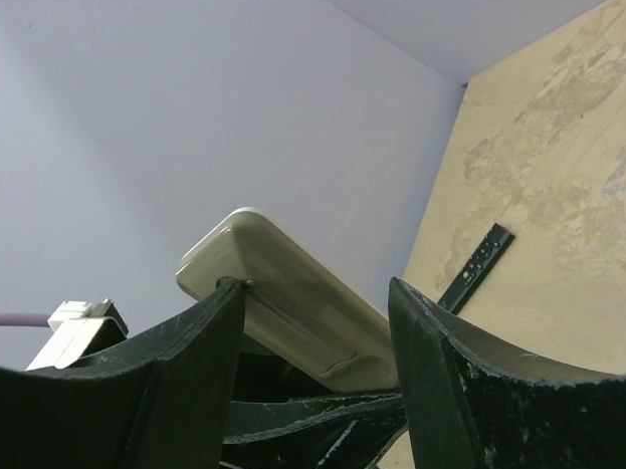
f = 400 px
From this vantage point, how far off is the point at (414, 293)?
0.124 m or so.

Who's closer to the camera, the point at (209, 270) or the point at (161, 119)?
The point at (209, 270).

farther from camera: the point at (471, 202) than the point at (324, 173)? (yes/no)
no

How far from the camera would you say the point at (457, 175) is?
That's 0.676 m.

